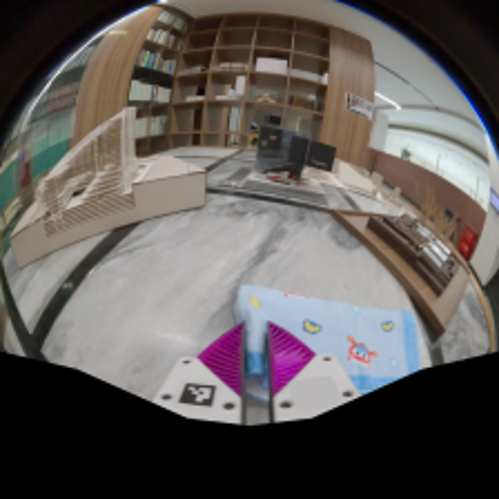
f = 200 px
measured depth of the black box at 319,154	22.1 inches
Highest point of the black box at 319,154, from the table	7.1 inches
